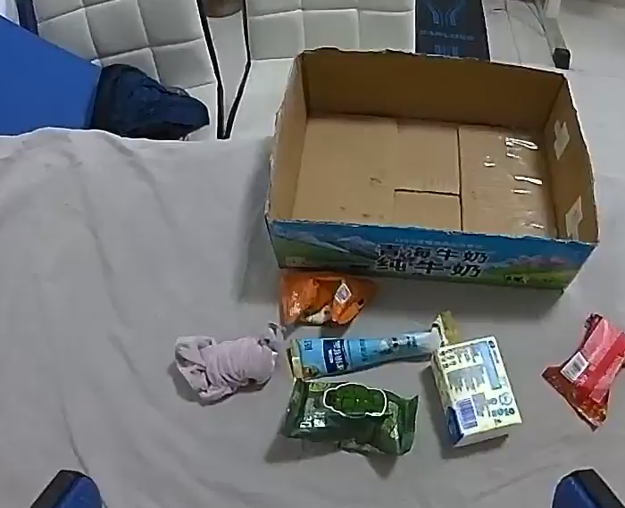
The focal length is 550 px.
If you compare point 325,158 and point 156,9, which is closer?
point 325,158

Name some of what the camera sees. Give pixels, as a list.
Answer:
- cardboard box [429,170]

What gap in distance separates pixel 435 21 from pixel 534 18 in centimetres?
64.6

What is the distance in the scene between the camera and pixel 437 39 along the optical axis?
1.66 metres

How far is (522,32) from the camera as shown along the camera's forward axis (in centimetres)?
198.1

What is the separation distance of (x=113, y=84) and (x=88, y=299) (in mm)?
651

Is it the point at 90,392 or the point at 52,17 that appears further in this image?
the point at 52,17

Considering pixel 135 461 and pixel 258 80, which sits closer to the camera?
pixel 135 461

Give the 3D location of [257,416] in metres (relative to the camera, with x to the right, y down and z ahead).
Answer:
(-0.051, 0.150, 0.492)

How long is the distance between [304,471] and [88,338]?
0.868 ft

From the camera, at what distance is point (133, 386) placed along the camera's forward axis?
1.681 feet

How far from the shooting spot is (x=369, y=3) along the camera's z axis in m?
1.06

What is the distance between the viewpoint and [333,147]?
61.3 centimetres

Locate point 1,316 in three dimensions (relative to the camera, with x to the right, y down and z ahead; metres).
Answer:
(-0.359, 0.065, 0.555)

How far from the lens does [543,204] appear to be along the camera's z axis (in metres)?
0.57

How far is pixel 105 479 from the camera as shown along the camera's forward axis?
1.511 feet

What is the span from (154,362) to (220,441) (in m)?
0.11

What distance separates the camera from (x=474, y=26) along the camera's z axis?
1.70m
